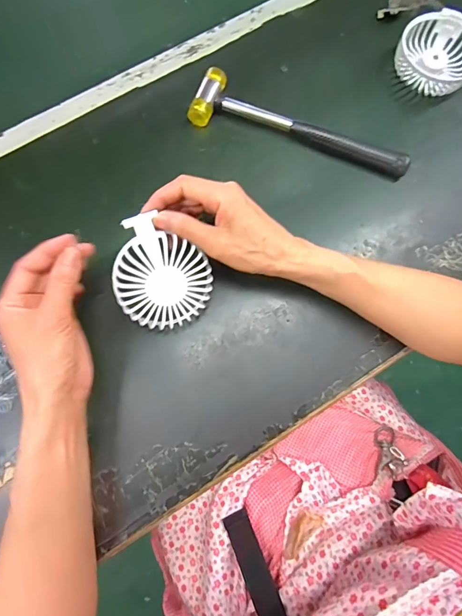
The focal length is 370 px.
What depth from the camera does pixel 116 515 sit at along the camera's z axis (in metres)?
0.33

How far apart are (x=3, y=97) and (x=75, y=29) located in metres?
0.20

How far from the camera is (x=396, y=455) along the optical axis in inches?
15.99

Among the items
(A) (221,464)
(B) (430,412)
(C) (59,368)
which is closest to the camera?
(C) (59,368)

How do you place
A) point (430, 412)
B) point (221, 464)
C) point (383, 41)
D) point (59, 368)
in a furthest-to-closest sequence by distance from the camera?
point (430, 412) → point (383, 41) → point (221, 464) → point (59, 368)

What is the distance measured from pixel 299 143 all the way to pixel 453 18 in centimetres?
23.0

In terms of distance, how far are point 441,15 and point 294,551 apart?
0.59 meters

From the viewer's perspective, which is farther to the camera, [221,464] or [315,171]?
[315,171]

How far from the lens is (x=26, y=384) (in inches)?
10.62

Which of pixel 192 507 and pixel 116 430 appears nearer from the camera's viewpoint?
pixel 116 430

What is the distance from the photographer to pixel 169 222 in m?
0.32

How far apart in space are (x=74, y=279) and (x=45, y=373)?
7.3 cm

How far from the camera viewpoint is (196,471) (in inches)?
13.41

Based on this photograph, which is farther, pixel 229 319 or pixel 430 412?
pixel 430 412

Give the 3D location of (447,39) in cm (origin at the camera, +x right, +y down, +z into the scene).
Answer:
(25.1, -31.2, 42.1)

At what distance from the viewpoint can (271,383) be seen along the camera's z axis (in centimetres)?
36.0

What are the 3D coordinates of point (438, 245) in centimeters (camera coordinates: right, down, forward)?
(21.6, -6.6, 38.9)

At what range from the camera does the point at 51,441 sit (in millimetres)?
273

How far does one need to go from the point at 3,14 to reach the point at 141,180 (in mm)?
556

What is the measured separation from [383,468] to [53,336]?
13.80 inches

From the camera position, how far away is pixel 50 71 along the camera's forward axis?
28.60 inches

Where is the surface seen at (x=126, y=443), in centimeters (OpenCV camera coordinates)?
(-9.5, 12.3, 34.5)

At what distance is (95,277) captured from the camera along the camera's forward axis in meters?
0.36
